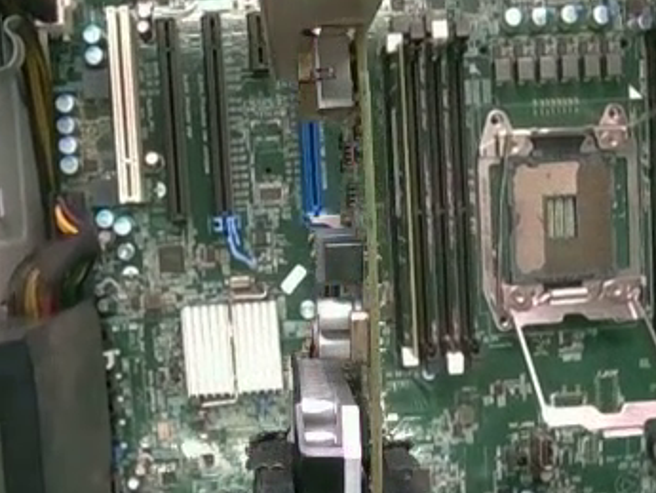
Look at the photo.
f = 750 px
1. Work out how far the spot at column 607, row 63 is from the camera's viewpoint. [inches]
13.7 inches
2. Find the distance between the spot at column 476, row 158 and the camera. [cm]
35.1 centimeters
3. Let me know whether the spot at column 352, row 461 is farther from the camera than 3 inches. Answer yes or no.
Yes
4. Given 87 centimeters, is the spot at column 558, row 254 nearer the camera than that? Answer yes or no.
Yes
